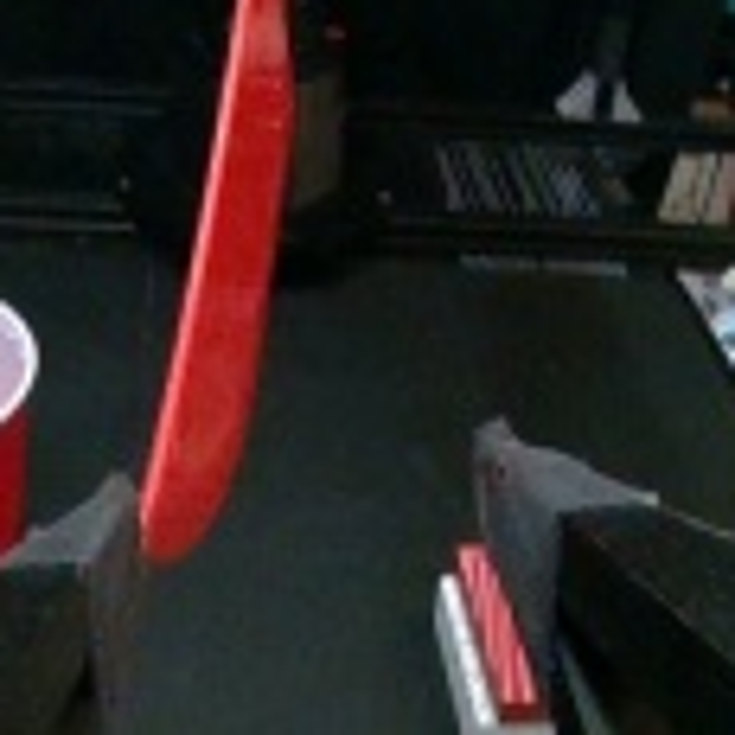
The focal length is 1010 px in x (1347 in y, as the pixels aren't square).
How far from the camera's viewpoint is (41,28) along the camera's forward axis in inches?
35.94

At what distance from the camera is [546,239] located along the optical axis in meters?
0.802

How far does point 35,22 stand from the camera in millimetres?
909

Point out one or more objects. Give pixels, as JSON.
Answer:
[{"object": "knife", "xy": [246, 99]}]

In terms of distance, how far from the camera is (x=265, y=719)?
464 mm
